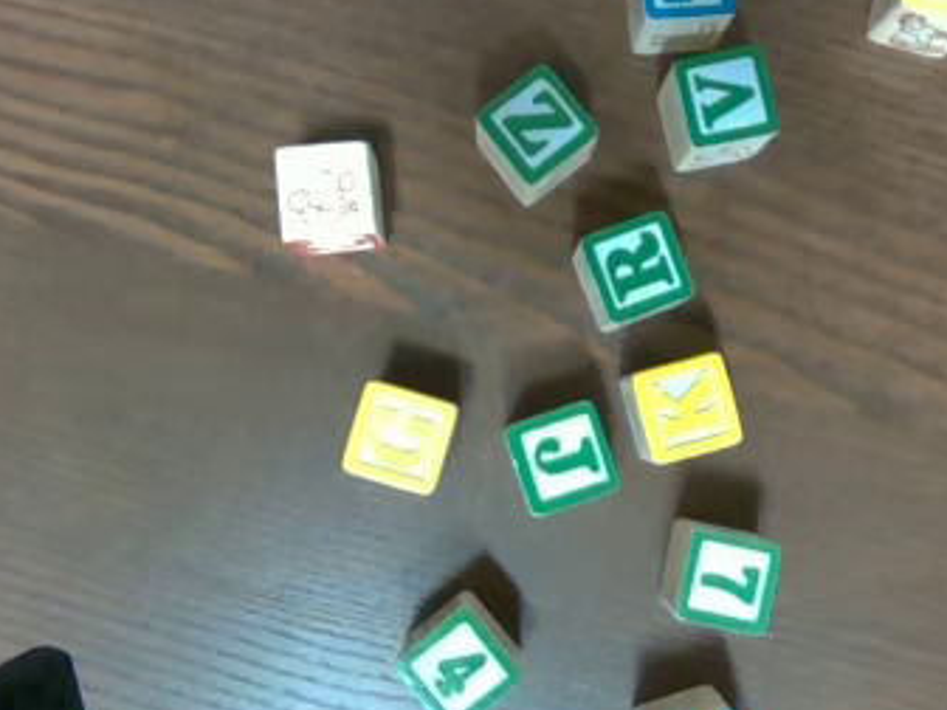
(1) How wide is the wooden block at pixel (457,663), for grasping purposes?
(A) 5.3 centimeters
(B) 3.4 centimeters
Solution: B
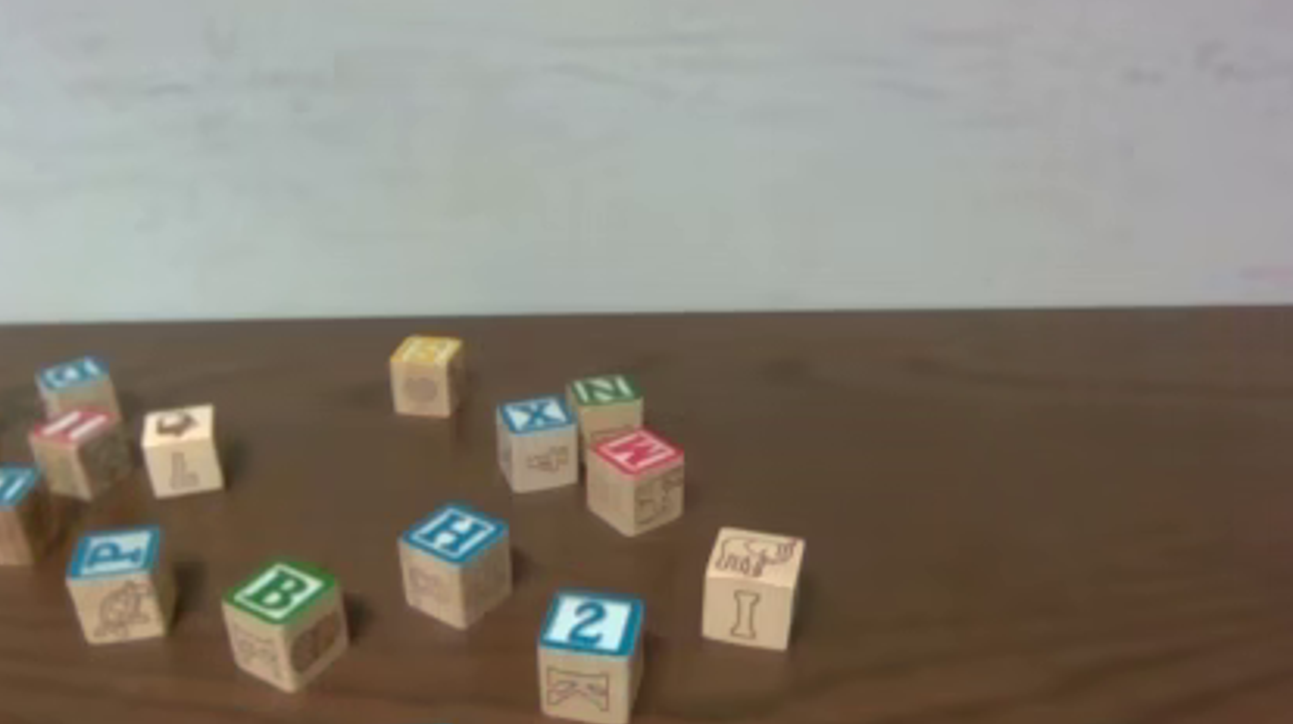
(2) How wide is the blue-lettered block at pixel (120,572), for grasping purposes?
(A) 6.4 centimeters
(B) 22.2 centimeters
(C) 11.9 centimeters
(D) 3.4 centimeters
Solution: D
